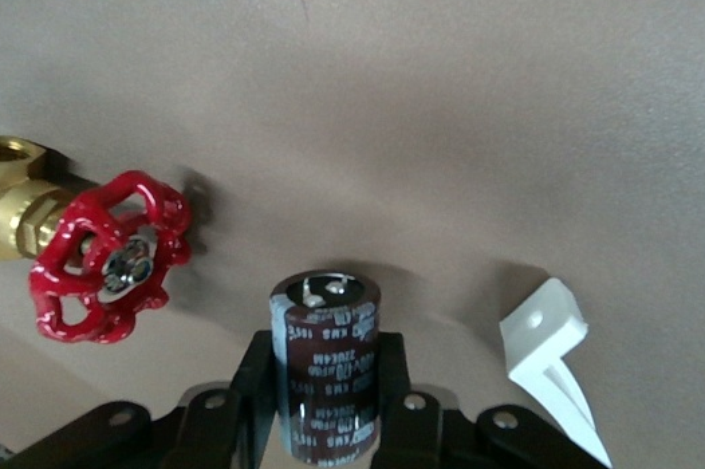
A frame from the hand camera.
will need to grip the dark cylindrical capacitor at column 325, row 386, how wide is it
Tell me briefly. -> Maybe 1.1 in.
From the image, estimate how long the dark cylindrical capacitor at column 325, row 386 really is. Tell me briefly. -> Probably 2.0 in.
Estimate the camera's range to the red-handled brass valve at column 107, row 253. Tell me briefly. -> Around 5.2 in.
